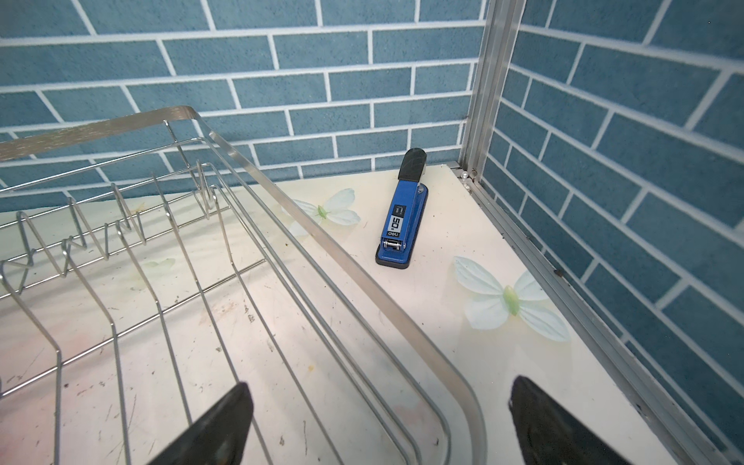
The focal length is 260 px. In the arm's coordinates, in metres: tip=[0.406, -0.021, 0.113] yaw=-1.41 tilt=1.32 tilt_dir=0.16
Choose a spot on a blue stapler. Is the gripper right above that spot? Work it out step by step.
Blue stapler: at (412, 192)
Where the gripper would land: below the picture
Error right in the picture ≈ 0.042 m
Error up in the picture ≈ 0.218 m
Picture right, in the arm's axes = (cos(yaw), sin(yaw)) = (cos(-1.41), sin(-1.41)) = (0.160, -0.987)
Picture up, in the arm's axes = (-sin(yaw), cos(yaw)) = (0.987, 0.160)
Move = error right * picture right + error up * picture up = 0.042 * (0.160, -0.987) + 0.218 * (0.987, 0.160) = (0.222, -0.007) m
New position = tip + move = (0.406, -0.021) + (0.222, -0.007) = (0.628, -0.028) m
Distance to move = sqrt(0.222^2 + (-0.007)^2) = 0.222 m
Lined up (within 0.02 m)? 0.222 >= 0.02, so no
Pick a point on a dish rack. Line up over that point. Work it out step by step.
Dish rack: at (166, 296)
Where the gripper would land: below the picture
Error right in the picture ≈ -0.204 m
Error up in the picture ≈ 0.125 m
Picture right, in the arm's axes = (cos(yaw), sin(yaw)) = (cos(-1.41), sin(-1.41)) = (0.160, -0.987)
Picture up, in the arm's axes = (-sin(yaw), cos(yaw)) = (0.987, 0.160)
Move = error right * picture right + error up * picture up = -0.204 * (0.160, -0.987) + 0.125 * (0.987, 0.160) = (0.091, 0.221) m
New position = tip + move = (0.406, -0.021) + (0.091, 0.221) = (0.497, 0.200) m
Distance to move = sqrt(0.091^2 + 0.221^2) = 0.239 m
Lined up already (within 0.02 m)? 0.239 >= 0.02, so no
